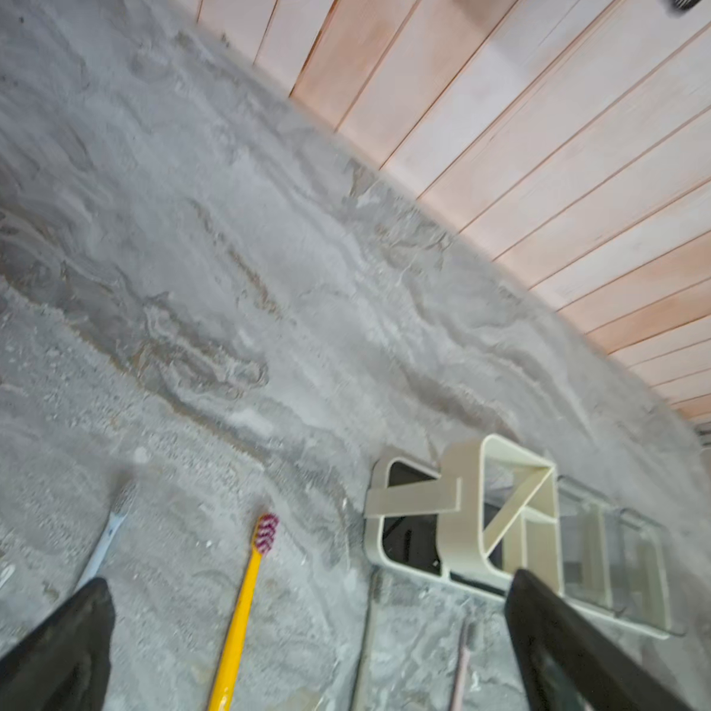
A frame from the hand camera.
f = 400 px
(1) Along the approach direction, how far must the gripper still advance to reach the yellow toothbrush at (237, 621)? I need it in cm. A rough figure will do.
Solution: 9 cm
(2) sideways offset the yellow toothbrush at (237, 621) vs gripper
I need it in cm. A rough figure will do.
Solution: Left by 5 cm
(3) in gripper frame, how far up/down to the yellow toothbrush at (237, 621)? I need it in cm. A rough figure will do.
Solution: Down by 16 cm
